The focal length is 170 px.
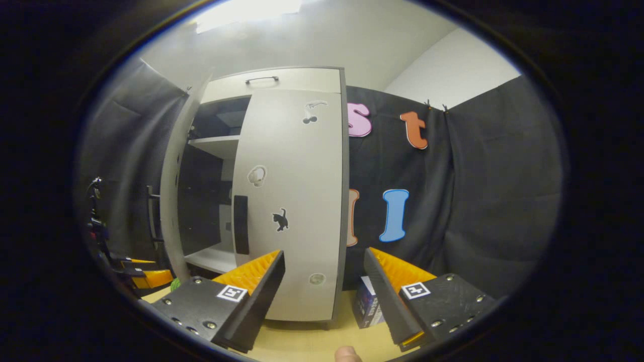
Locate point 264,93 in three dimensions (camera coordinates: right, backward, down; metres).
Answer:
(-0.171, -0.378, -0.301)

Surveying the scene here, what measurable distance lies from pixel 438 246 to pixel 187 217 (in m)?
1.30

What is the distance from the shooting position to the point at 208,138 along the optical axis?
394 mm

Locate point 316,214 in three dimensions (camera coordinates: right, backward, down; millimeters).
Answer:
(-14, -361, 78)

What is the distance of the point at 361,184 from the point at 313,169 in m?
0.45

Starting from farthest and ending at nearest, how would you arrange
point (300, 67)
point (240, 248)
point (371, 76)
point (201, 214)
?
1. point (371, 76)
2. point (201, 214)
3. point (300, 67)
4. point (240, 248)

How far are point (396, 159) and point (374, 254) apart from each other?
0.77m

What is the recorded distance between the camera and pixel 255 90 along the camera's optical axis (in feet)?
1.26

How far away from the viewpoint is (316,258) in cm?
34.9

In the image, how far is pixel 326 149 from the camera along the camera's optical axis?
0.38 m

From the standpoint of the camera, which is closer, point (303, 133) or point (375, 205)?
point (303, 133)

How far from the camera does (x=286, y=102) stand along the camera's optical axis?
0.38m

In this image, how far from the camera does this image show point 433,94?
970 millimetres

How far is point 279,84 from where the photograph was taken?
15.65 inches

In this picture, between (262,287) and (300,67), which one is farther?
(300,67)

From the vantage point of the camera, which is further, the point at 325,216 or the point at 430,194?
the point at 430,194

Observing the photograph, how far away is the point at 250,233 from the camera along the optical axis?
338 mm

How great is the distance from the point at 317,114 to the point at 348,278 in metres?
0.88

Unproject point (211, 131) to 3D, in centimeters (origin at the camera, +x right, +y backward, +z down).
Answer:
(-43.6, -49.1, -23.5)

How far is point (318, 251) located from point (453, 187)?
93.9 centimetres

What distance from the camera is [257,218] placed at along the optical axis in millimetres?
344

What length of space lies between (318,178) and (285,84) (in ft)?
1.15

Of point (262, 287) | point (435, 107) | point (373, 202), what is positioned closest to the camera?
point (262, 287)
